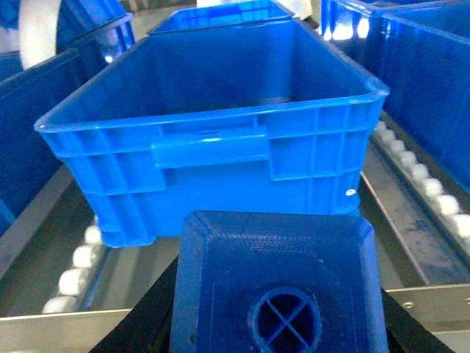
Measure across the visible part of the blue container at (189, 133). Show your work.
Physical size ≈ 29.8 cm
Opposite edges: (56, 154), (381, 103)
Size in pixels = √((381 − 56)² + (154 − 103)²) = 329 px
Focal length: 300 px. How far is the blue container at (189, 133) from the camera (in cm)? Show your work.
Depth = focal length × physical size / size in pixels = 300 × 29.8 / 329 = 27.2 cm
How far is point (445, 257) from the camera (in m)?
0.28
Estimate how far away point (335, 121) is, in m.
0.26
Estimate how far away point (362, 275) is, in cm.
6.1
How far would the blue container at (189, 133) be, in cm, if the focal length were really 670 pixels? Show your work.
Depth = focal length × physical size / size in pixels = 670 × 29.8 / 329 = 60.7 cm
